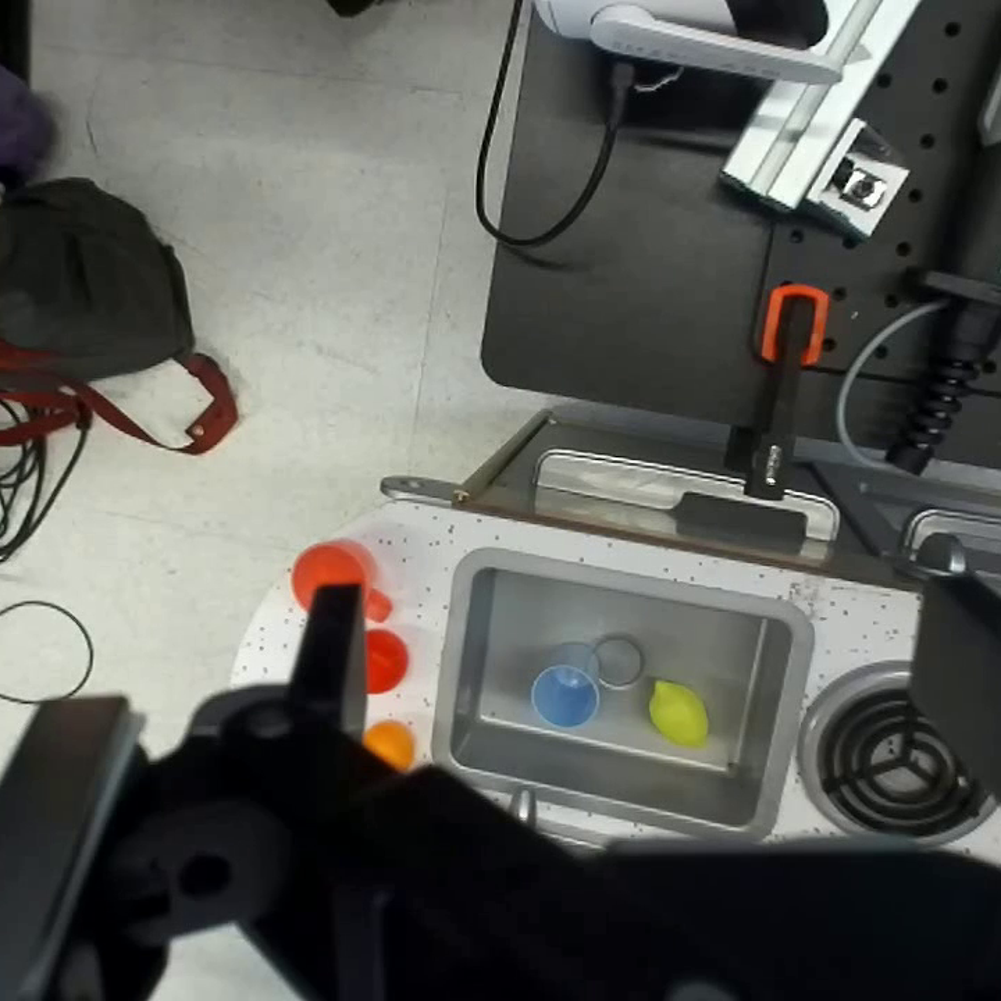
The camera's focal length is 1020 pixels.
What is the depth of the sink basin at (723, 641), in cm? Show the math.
Actual size: about 25.8 cm
Opposite edges: (444, 663), (797, 728)
Size in the image = sqrt((797 - 444)^2 + (728 - 663)^2) = 359 px
Distance = focal length * actual size / size in the image = 1020 * 25.8 / 359 = 73.3 cm
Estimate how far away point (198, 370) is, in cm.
133.8
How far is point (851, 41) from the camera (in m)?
0.44
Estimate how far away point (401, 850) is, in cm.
8.7
